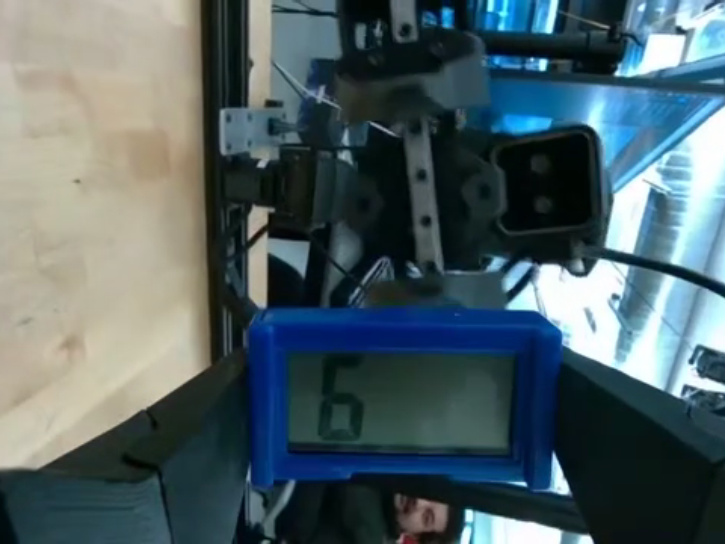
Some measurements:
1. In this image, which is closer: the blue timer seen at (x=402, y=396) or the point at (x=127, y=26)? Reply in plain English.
Going with the blue timer seen at (x=402, y=396).
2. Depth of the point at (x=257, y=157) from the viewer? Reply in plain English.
Roughly 58.3 cm from the viewpoint.
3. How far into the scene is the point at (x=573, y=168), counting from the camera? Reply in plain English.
Roughly 22.3 cm from the viewpoint.
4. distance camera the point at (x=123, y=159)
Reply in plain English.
Roughly 42.2 cm from the viewpoint.
